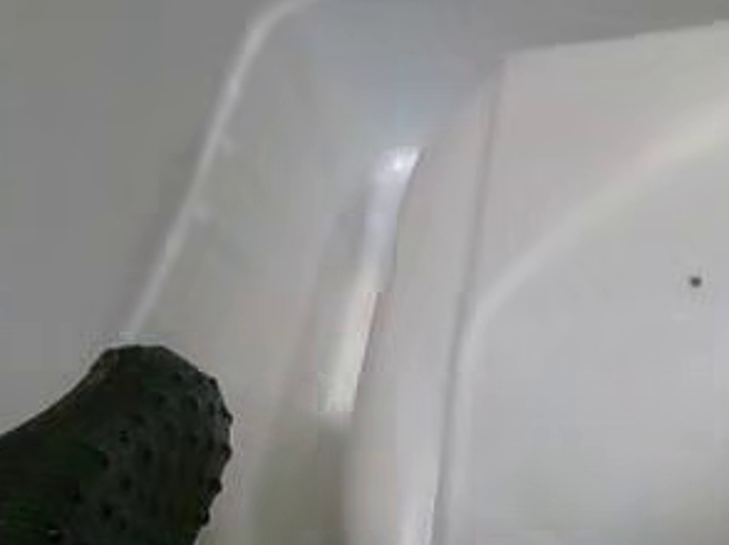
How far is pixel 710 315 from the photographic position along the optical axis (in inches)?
3.47

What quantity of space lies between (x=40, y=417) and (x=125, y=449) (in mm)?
11

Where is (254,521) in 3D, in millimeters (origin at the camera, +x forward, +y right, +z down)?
(104, -11, 26)

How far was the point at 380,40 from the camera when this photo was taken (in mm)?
148

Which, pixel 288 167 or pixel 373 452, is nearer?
pixel 373 452

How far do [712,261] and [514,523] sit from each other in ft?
0.103

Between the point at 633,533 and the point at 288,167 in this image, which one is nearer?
the point at 633,533

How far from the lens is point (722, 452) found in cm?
8.1

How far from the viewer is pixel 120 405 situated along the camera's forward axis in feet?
0.279

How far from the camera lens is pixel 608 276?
9.4 centimetres

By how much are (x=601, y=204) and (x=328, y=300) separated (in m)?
0.042

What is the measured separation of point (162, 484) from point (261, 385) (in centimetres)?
3.7

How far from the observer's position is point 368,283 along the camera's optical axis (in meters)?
0.127

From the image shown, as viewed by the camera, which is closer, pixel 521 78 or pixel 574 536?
pixel 574 536

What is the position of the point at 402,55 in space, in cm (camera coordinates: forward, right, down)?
(14.5, 0.5, -3.1)

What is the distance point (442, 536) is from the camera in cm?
8.4

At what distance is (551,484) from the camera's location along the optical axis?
8.2 cm

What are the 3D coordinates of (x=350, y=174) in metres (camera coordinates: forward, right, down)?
(0.141, -0.002, -0.013)

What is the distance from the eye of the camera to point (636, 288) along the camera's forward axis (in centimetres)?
9.2

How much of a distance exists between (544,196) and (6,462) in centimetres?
5.6
